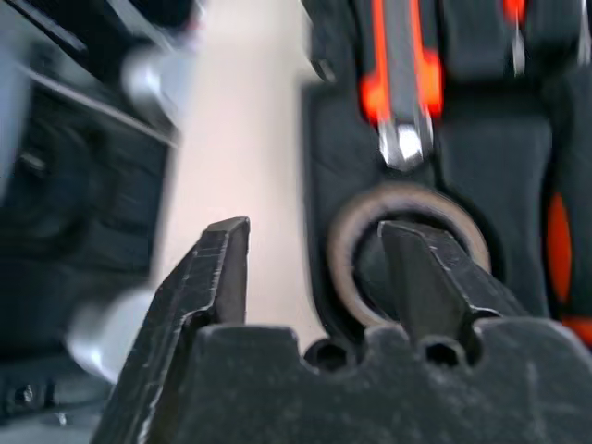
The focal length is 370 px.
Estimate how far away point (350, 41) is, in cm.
13.0
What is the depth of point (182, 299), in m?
0.066
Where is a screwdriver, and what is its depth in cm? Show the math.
Position in the image: (401, 69)
Endpoints: (360, 86), (441, 82)
Span in pixels = √((441 - 360)² + (86 - 82)²) = 81 px
Physical span ≈ 2.7 cm
Distance from the camera = focal length · physical span / span in pixels = 370 · 2.7 / 81 = 12.3 cm
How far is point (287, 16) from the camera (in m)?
0.172
